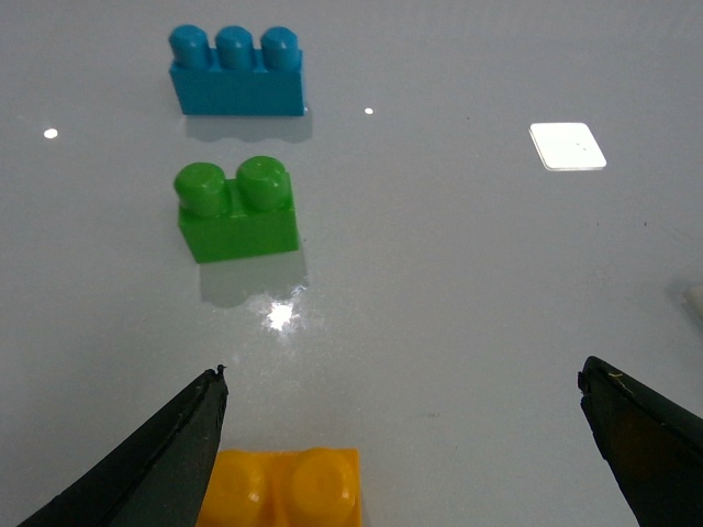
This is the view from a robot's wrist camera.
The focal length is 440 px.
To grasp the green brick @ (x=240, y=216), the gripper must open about 62 mm.
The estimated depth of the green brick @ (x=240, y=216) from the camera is 240 mm.
